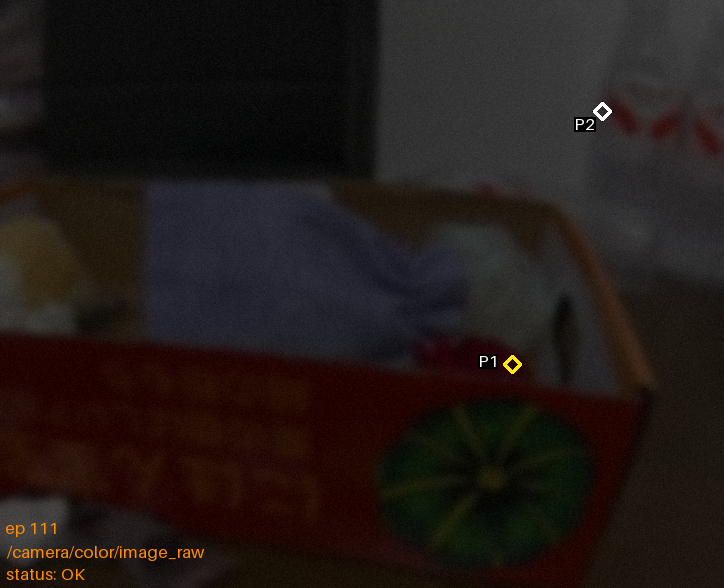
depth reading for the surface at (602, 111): 19 in
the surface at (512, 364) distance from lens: 9 in
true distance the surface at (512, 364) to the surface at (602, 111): 14 in
